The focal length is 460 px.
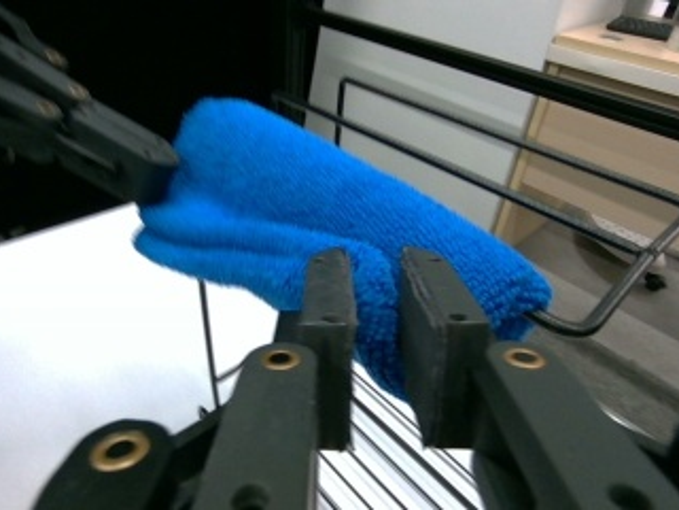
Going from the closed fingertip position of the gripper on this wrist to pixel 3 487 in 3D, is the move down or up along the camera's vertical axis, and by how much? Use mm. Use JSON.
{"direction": "down", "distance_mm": 158}

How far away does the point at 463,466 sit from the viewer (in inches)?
14.29

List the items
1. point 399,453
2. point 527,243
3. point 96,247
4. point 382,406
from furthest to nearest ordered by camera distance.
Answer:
point 527,243 → point 96,247 → point 382,406 → point 399,453

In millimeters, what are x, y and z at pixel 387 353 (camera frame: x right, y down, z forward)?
(10, 22, 101)

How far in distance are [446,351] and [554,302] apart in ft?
5.08

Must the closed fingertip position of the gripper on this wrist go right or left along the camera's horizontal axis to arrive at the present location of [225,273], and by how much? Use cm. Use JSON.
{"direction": "left", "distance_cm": 4.6}

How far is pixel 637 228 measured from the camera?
4.047ft

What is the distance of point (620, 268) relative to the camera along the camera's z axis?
5.362 feet

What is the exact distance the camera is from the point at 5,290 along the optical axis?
0.47 m

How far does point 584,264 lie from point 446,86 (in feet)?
2.61

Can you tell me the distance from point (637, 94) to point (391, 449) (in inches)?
43.77

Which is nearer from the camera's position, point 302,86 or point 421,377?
point 421,377

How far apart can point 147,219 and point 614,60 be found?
122.6 cm

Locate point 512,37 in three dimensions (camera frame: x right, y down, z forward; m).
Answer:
(0.458, -0.576, 1.221)

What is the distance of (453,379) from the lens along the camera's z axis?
7.5 cm

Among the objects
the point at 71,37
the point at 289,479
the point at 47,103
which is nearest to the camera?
the point at 289,479

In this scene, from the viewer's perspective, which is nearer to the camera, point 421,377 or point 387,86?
point 421,377

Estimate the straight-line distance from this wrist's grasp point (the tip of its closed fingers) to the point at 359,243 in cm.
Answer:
1.9

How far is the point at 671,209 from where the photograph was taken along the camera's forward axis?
1.16m

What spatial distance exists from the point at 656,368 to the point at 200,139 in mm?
1480

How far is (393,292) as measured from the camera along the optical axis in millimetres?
105

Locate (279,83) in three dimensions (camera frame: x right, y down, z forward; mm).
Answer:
(-202, -569, 1530)

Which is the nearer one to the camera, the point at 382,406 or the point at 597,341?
the point at 382,406

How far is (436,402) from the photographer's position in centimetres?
7.6

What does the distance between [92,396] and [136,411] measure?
4.3 centimetres

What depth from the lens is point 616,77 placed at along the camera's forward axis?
1.09 metres

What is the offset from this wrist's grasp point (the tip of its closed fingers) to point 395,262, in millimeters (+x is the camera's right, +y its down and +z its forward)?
(7, -5, 3)
